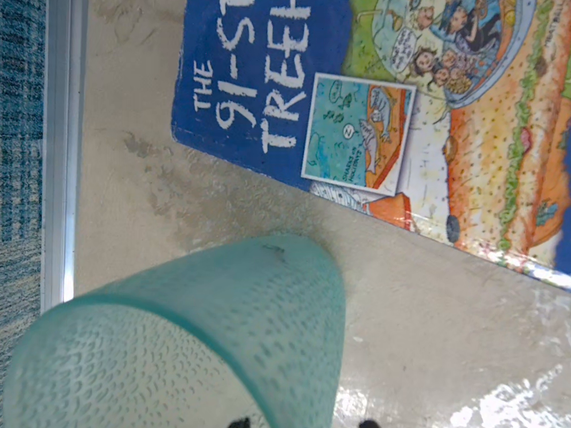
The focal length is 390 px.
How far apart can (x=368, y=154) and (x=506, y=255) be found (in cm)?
6.1

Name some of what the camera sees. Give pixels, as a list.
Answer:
- teal cup [161,368]

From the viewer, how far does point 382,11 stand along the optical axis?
0.444 ft

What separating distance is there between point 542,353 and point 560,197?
2.80 inches

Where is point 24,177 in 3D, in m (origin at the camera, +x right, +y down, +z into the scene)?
(-0.187, -0.024, 0.287)

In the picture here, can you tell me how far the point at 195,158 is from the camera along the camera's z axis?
0.654ft

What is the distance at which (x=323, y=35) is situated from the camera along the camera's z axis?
144mm

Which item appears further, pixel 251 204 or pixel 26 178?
pixel 26 178

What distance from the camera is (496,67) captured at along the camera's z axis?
12.6 centimetres

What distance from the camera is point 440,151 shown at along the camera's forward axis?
0.138m

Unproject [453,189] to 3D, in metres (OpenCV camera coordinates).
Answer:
(0.062, -0.008, 0.139)

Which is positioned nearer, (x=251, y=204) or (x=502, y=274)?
(x=502, y=274)

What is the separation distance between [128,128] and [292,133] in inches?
4.04

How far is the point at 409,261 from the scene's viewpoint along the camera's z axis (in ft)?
0.563

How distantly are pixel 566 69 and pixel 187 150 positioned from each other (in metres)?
0.162

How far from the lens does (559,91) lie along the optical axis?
12.2cm

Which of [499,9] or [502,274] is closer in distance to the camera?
[499,9]

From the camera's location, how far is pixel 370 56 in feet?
0.459
